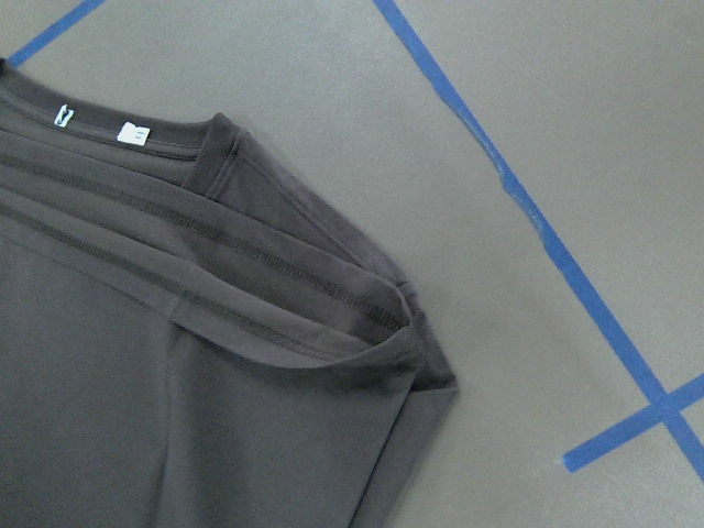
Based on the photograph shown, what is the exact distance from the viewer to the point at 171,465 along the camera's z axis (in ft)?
0.987

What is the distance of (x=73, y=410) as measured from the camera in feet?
1.029

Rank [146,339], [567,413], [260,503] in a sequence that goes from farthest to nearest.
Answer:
[146,339]
[260,503]
[567,413]

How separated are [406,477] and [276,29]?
280 mm

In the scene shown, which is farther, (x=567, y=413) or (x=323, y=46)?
(x=323, y=46)

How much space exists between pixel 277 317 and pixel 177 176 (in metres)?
0.111

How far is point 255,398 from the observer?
29.8 cm

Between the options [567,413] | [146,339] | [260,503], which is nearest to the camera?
[567,413]

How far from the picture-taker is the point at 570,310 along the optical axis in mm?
275

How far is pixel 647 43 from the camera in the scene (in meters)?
0.282

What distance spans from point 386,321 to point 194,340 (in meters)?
0.117

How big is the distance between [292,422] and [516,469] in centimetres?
12.5

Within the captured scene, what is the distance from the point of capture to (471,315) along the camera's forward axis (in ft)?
0.929

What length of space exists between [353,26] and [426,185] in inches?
4.31

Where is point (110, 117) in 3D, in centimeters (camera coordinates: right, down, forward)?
(-15.9, -9.5, 33.2)

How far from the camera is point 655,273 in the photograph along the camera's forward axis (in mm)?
270

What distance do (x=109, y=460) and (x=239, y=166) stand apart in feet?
0.640

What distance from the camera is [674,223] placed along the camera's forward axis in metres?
0.271

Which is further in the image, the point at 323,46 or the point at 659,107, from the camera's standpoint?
the point at 323,46

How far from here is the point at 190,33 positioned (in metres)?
0.329

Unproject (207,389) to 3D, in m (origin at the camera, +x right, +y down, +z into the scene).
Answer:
(-0.087, 0.076, 0.302)

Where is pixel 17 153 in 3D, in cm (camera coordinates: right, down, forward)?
(-22.6, -7.3, 34.0)

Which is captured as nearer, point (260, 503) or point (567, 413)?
point (567, 413)
